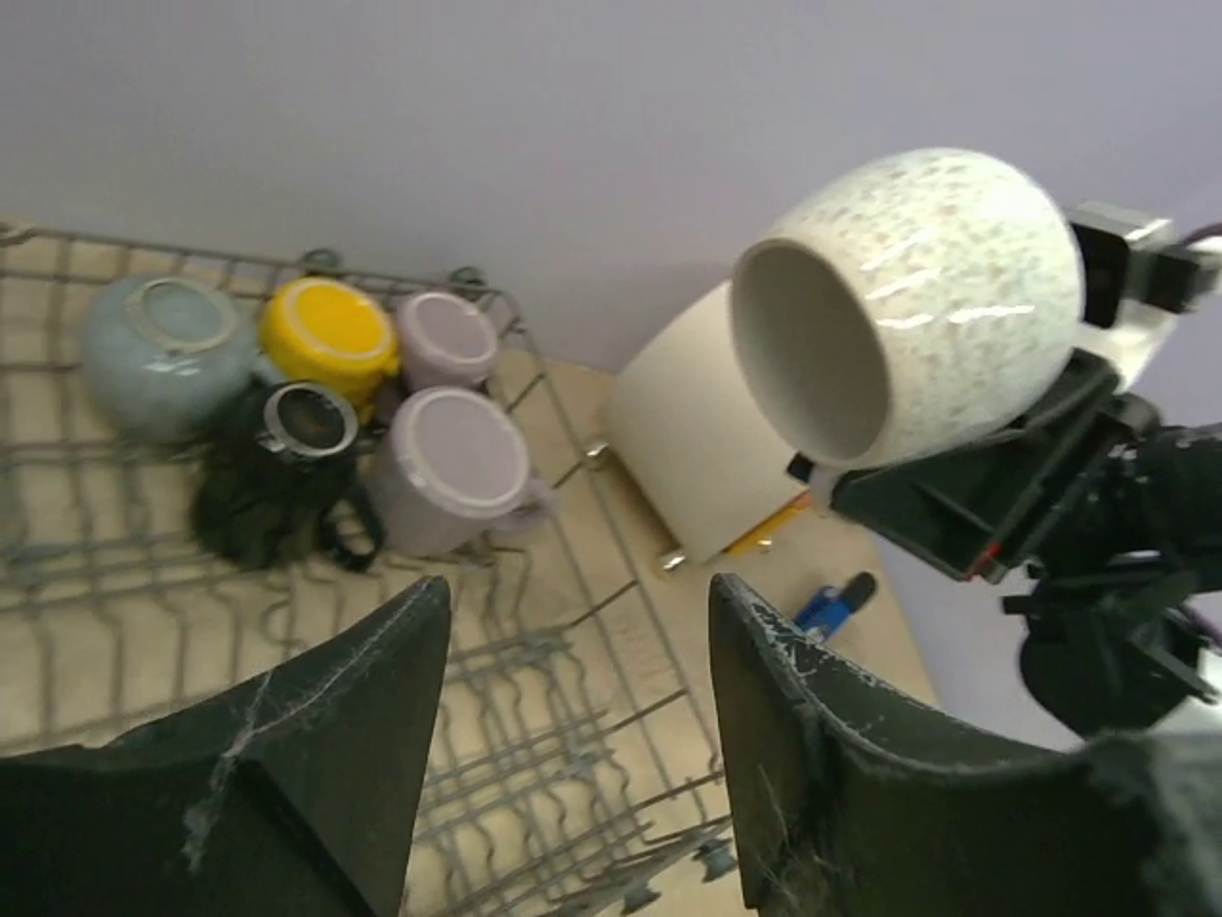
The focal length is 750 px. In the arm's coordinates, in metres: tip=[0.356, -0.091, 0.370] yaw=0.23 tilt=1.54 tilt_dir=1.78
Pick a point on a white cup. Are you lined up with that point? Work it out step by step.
White cup: pixel (905, 314)
Spot straight below the gripper: (207, 891)
Error right in the image ≈ 0.068 m
Error up in the image ≈ 0.082 m
Image right, in the arm's axes = (cos(yaw), sin(yaw)) = (cos(0.23), sin(0.23)) = (0.974, 0.228)
Image up, in the arm's axes = (-sin(yaw), cos(yaw)) = (-0.228, 0.974)
Move = error right × image right + error up × image up = 0.068 × (0.974, 0.228) + 0.082 × (-0.228, 0.974) = (0.048, 0.095) m
New position = tip + move = (0.356, -0.091) + (0.048, 0.095) = (0.404, 0.004) m
Distance to move = √(0.048² + 0.095²) = 0.106 m
Lined up (within 0.02 m)? 0.106 ≥ 0.02, so no
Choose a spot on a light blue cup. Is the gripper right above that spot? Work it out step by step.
Light blue cup: pixel (167, 342)
Spot straight below the gripper: (207, 891)
Error right in the image ≈ -0.122 m
Error up in the image ≈ 0.242 m
Image right, in the arm's axes = (cos(yaw), sin(yaw)) = (cos(0.23), sin(0.23)) = (0.974, 0.228)
Image up, in the arm's axes = (-sin(yaw), cos(yaw)) = (-0.228, 0.974)
Move = error right × image right + error up × image up = -0.122 × (0.974, 0.228) + 0.242 × (-0.228, 0.974) = (-0.174, 0.208) m
New position = tip + move = (0.356, -0.091) + (-0.174, 0.208) = (0.182, 0.117) m
Distance to move = √((-0.174)² + 0.208²) = 0.271 m
Lined up (within 0.02 m)? 0.271 ≥ 0.02, so no
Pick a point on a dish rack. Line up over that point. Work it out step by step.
Dish rack: pixel (558, 803)
Spot straight below the gripper: (207, 891)
Error right in the image ≈ 0.202 m
Error up in the image ≈ 0.075 m
Image right, in the arm's axes = (cos(yaw), sin(yaw)) = (cos(0.23), sin(0.23)) = (0.974, 0.228)
Image up, in the arm's axes = (-sin(yaw), cos(yaw)) = (-0.228, 0.974)
Move = error right × image right + error up × image up = 0.202 × (0.974, 0.228) + 0.075 × (-0.228, 0.974) = (0.180, 0.119) m
New position = tip + move = (0.356, -0.091) + (0.180, 0.119) = (0.536, 0.028) m
Distance to move = √(0.180² + 0.119²) = 0.216 m
Lined up before the move (within 0.02 m)? 0.216 ≥ 0.02, so no
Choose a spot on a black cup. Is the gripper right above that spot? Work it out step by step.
Black cup: pixel (277, 472)
Spot straight below the gripper: (207, 891)
Error right in the image ≈ -0.045 m (as if seen from straight overhead; perspective puts the point's pixel right of the landing spot)
Error up in the image ≈ 0.178 m
Image right, in the arm's axes = (cos(yaw), sin(yaw)) = (cos(0.23), sin(0.23)) = (0.974, 0.228)
Image up, in the arm's axes = (-sin(yaw), cos(yaw)) = (-0.228, 0.974)
Move = error right × image right + error up × image up = -0.045 × (0.974, 0.228) + 0.178 × (-0.228, 0.974) = (-0.084, 0.163) m
New position = tip + move = (0.356, -0.091) + (-0.084, 0.163) = (0.272, 0.072) m
Distance to move = √((-0.084)² + 0.163²) = 0.183 m
Lined up (within 0.02 m)? 0.183 ≥ 0.02, so no
